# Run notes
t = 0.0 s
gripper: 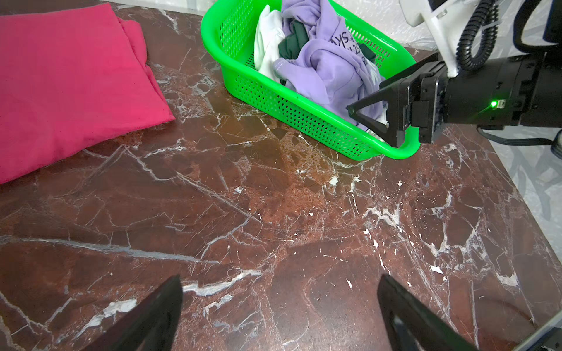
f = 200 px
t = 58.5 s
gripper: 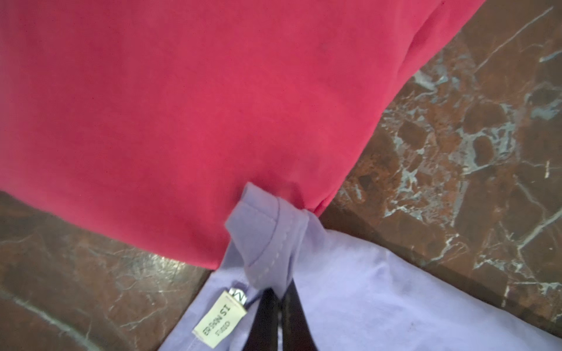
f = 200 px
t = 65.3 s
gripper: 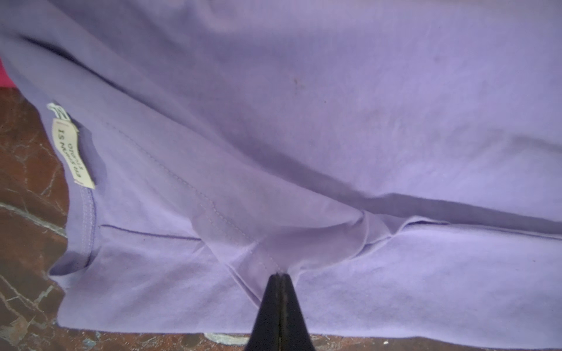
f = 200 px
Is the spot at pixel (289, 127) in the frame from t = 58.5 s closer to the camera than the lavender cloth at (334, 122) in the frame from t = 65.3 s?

yes

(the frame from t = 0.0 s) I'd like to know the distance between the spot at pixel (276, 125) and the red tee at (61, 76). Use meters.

0.303 metres

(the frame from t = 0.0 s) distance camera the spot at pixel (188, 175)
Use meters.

0.289 metres

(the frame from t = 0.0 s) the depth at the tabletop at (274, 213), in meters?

0.308 metres

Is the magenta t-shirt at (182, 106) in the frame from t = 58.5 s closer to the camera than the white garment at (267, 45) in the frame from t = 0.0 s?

yes

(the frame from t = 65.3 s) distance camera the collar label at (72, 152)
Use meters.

0.115 metres

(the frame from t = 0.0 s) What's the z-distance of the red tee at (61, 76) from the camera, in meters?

0.256 metres

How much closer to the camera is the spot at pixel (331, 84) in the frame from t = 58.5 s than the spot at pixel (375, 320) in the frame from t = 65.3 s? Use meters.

0.042 metres

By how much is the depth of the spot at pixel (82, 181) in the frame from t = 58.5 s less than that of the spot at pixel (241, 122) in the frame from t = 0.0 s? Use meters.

0.276 metres

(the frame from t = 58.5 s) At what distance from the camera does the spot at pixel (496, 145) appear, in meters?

0.132 metres

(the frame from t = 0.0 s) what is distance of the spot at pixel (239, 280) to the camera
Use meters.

0.262 metres

